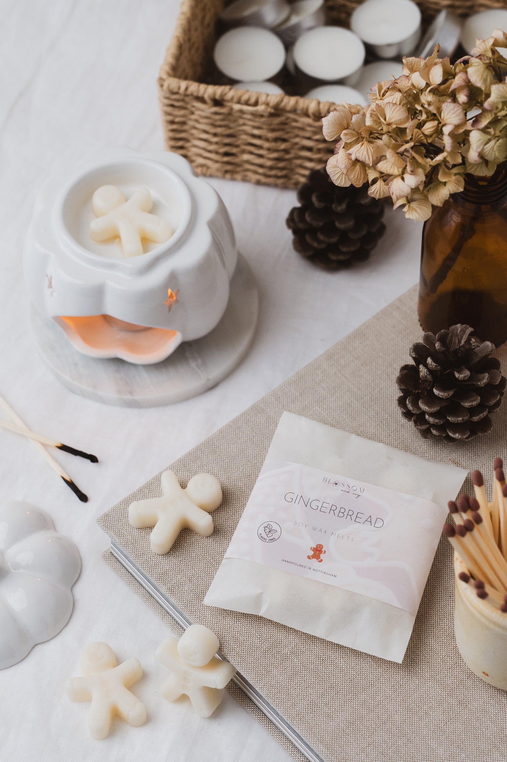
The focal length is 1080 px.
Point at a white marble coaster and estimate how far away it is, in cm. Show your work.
Position in the image: (165, 373)
Edge pixels: (59, 379), (253, 332)
Apparent size = √((253 − 59)² + (379 − 332)²) = 200 px
Real size ≈ 9.8 cm
Depth = focal length × real size / apparent size = 1080 × 9.8 / 200 = 52.9 cm
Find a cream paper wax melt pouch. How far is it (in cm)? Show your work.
Position in the image: (336, 538)
Edge pixels: (261, 613), (416, 456)
Apparent size = √((416 − 261)² + (613 − 456)²) = 221 px
Real size ≈ 9.1 cm
Depth = focal length × real size / apparent size = 1080 × 9.1 / 221 = 44.5 cm
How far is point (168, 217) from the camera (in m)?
0.504
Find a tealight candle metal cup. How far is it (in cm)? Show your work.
Position in the image: (249, 54)
Edge pixels: (213, 53), (285, 55)
Apparent size = √((285 − 213)² + (55 − 53)²) = 72 px
Real size ≈ 3.9 cm
Depth = focal length × real size / apparent size = 1080 × 3.9 / 72 = 58.5 cm
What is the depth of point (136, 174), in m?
0.512
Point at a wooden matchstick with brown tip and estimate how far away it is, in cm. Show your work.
Position in the image: (478, 540)
Edge pixels: (453, 501), (506, 590)
Apparent size = √((506 − 453)² + (590 − 501)²) = 104 px
Real size ≈ 3.8 cm
Depth = focal length × real size / apparent size = 1080 × 3.8 / 104 = 39.5 cm
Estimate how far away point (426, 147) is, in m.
0.393
